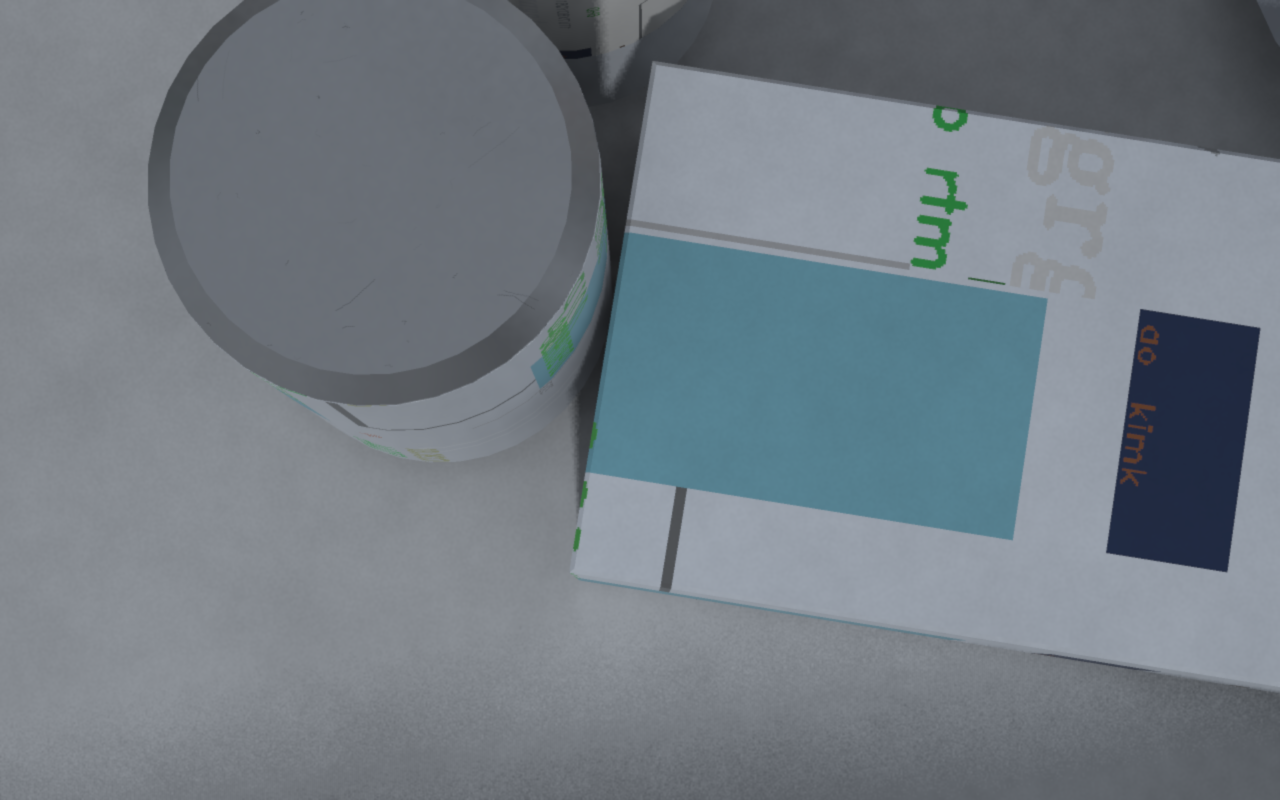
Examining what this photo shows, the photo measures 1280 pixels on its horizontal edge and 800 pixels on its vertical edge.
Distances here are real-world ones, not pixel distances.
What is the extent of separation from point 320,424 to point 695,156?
0.104 m

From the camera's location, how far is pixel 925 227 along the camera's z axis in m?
0.392

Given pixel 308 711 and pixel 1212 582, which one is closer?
pixel 1212 582

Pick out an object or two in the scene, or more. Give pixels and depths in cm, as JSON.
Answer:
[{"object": "can", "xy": [389, 216], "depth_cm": 33.3}]

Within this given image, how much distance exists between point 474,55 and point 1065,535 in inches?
5.11

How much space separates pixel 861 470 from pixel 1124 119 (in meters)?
0.114

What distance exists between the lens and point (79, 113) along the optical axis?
459 mm

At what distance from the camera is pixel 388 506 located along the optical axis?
1.480 feet

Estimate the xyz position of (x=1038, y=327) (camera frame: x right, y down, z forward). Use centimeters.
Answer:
(6.7, -1.2, 39.0)

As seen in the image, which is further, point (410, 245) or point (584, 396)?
point (584, 396)

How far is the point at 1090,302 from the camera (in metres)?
0.390

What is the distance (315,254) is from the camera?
13.09 inches

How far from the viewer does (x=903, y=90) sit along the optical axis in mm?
459

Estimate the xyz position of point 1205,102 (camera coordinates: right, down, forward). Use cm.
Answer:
(11.2, -5.9, 45.8)

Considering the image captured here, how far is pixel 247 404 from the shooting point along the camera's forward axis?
0.453m

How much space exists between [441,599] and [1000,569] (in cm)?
11.7

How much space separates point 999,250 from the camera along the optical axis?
39.1cm

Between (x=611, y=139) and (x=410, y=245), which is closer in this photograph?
(x=410, y=245)
